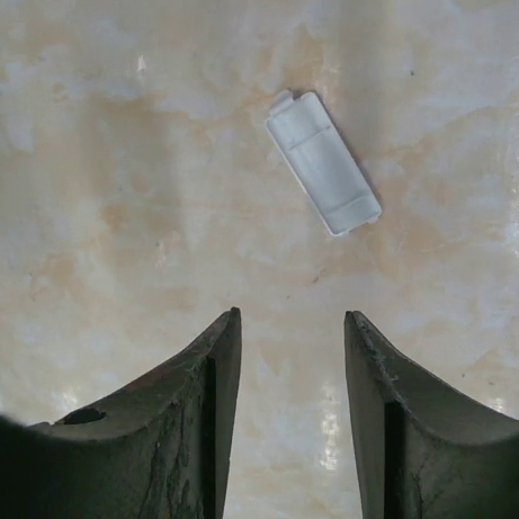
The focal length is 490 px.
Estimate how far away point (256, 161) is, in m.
0.201
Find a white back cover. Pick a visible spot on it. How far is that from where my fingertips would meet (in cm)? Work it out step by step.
Where the fingertips would meet: at (292, 319), depth ≈ 14.9 cm
White back cover: at (323, 162), depth ≈ 19.5 cm
Forward = object depth - fingertip depth = 19.5 - 14.9 = 4.6 cm
Right of the fingertips ≈ 1.1 cm
Down from the fingertips ≈ -5.6 cm
Total distance = √(forward² + right² + down²) = √(4.6² + 1.1² + (-5.6)²) = 7.3 cm
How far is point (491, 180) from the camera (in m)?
0.185
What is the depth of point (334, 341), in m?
0.228
